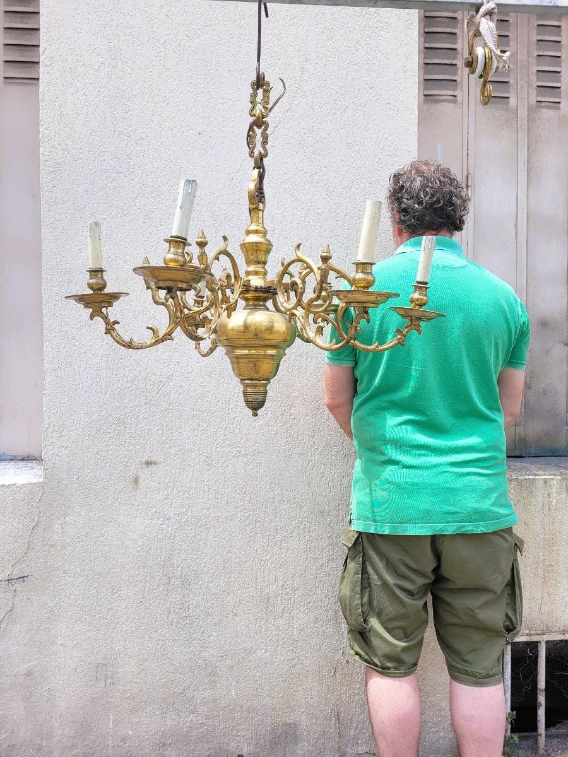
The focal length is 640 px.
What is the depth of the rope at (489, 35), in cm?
113.6
